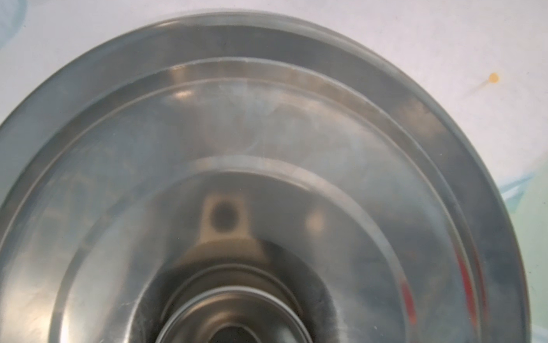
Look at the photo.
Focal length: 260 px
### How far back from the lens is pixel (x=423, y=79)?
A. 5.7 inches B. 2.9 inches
A

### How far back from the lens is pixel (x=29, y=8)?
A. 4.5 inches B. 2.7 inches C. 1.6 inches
A

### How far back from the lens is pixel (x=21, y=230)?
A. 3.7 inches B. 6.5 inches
A

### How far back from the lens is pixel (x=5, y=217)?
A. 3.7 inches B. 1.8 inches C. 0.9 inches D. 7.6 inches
A

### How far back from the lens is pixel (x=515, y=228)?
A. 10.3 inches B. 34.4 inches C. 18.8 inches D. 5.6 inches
D

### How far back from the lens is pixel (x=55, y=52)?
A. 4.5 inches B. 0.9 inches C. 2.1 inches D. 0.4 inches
A

